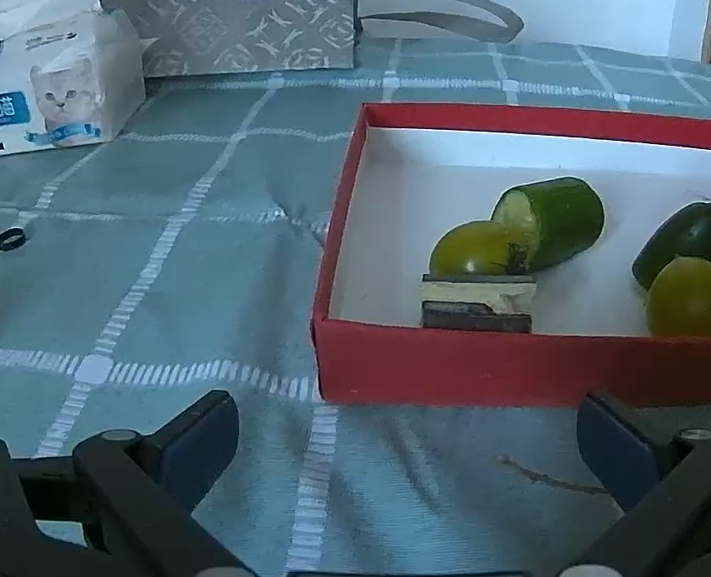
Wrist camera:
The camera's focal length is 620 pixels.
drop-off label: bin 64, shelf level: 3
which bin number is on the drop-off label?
bin 64
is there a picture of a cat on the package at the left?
yes, there is
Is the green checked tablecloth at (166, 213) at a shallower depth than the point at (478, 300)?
No.
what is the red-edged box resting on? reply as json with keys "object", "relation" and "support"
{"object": "red-edged box", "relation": "on", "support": "checked tablecloth"}
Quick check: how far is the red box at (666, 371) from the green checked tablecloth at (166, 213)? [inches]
~9.3 in.
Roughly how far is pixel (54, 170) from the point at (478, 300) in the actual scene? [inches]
~11.4 in.
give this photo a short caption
gripper facing a red box of produce
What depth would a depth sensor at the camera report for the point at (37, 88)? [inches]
~13.7 in.
